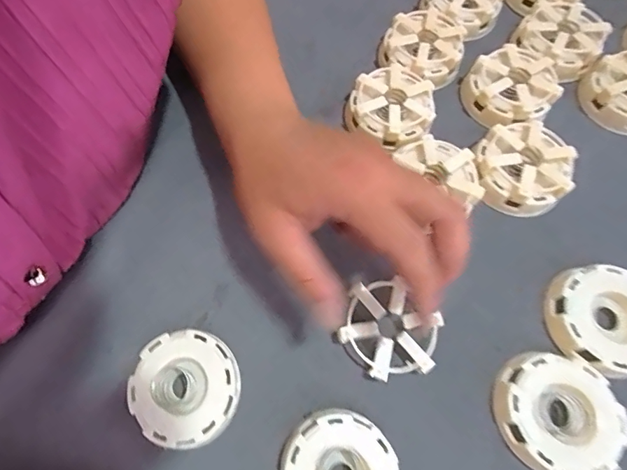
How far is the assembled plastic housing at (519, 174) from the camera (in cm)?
33.4
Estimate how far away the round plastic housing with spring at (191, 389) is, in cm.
28.2
